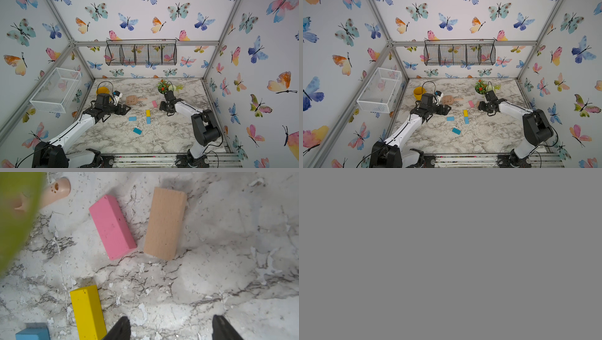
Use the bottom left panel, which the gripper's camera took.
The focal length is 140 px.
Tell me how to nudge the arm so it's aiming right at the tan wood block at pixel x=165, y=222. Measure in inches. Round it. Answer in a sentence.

The end effector points straight at the tan wood block at pixel x=165, y=222 after shifting 0 in left and 2 in up.

